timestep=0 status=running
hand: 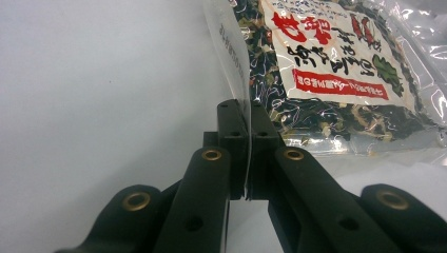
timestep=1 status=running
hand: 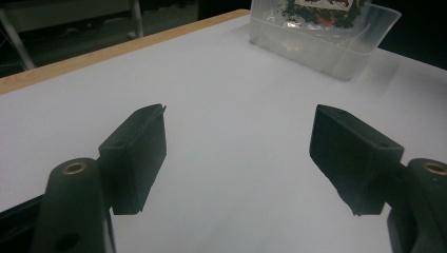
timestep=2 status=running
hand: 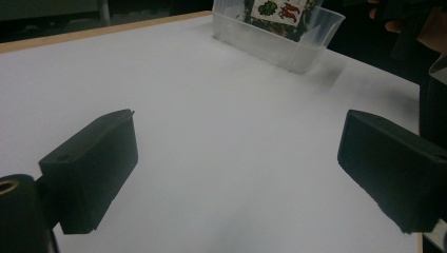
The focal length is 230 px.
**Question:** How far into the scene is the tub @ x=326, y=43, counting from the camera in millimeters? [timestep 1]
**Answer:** ~375 millimetres.

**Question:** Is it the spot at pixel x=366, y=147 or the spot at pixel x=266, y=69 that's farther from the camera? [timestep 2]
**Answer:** The spot at pixel x=266, y=69.

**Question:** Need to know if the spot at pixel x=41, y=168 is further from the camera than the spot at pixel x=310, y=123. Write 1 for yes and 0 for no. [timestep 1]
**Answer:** 0

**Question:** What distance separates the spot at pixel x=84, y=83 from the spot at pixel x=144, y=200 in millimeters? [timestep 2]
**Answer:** ~187 millimetres.

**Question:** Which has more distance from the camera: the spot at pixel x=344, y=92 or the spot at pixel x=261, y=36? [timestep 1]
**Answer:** The spot at pixel x=261, y=36.

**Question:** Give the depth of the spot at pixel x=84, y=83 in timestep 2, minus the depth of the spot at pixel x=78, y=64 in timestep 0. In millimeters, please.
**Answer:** 172 millimetres.

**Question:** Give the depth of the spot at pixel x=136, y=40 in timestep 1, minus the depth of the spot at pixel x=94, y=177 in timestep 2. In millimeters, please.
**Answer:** 387 millimetres.

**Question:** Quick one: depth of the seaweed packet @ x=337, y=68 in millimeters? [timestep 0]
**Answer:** ~150 millimetres.

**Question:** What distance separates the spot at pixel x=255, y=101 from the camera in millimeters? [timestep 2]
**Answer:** ~328 millimetres.

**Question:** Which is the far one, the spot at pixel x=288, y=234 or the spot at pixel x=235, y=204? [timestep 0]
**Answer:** The spot at pixel x=235, y=204.

